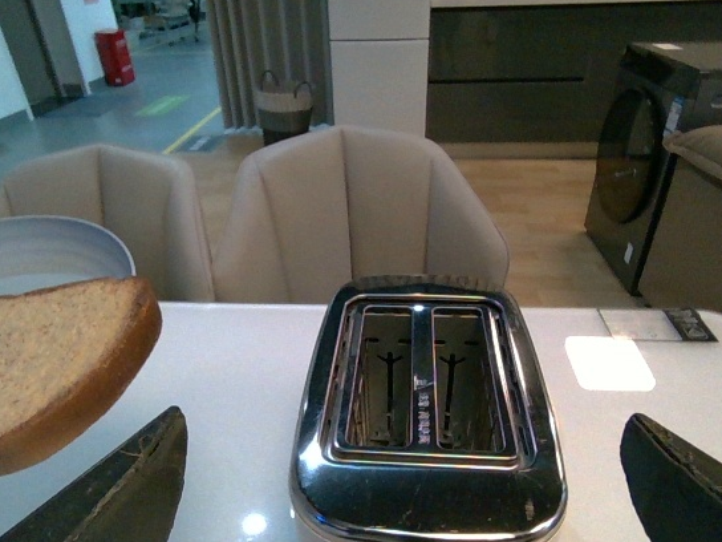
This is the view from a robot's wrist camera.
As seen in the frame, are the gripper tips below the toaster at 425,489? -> No
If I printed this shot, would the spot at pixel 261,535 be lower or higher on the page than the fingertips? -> Lower
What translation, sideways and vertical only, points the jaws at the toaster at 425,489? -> Right by 2.6 cm; down by 14.6 cm
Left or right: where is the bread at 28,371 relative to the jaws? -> Left
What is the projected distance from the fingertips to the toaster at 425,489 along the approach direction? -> Roughly 11.3 cm
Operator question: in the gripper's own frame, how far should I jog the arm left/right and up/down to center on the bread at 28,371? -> Left by 14.2 cm; down by 5.7 cm
